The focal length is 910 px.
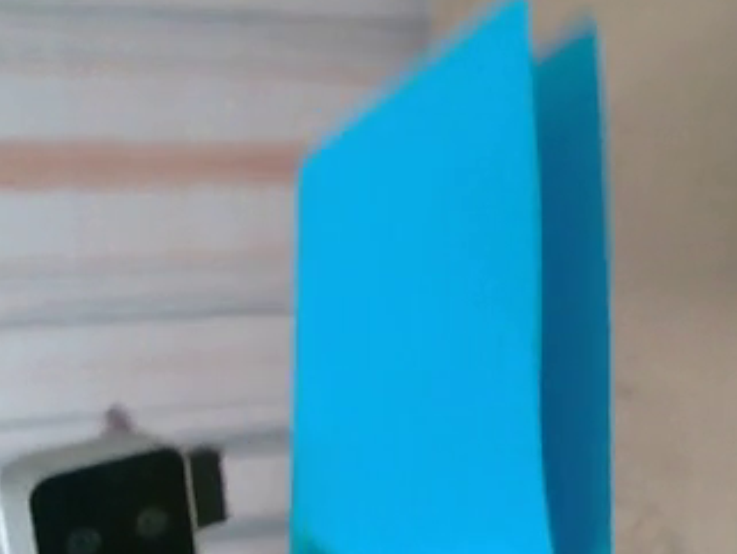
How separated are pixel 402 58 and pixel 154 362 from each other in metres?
0.316

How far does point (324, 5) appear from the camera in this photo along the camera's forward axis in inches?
29.96

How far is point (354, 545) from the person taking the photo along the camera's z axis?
0.603 feet

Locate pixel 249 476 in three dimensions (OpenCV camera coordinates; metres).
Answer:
(-0.095, 0.162, 0.738)

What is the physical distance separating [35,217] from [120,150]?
3.10 inches

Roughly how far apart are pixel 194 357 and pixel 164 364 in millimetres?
23

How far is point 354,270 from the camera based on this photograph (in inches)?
7.63

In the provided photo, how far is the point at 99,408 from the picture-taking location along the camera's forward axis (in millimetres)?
716

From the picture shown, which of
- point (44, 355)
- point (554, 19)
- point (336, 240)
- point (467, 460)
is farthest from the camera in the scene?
point (44, 355)

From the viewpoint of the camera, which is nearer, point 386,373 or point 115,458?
point 386,373

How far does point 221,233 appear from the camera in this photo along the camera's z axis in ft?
2.424

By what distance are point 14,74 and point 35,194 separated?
86 millimetres

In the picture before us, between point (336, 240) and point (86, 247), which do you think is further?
point (86, 247)

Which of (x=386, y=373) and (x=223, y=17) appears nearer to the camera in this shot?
(x=386, y=373)

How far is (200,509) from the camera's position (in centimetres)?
25.8

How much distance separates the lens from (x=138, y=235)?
726mm

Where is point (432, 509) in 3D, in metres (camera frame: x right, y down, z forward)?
(0.012, 0.042, 0.161)

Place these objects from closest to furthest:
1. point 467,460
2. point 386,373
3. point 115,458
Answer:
point 467,460, point 386,373, point 115,458

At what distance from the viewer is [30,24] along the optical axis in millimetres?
715

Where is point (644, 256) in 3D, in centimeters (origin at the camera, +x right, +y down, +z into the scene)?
(13.5, -1.0, 43.5)

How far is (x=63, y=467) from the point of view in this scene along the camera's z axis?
0.778ft

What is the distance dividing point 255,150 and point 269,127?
0.85 inches

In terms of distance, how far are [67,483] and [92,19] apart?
1.836 feet
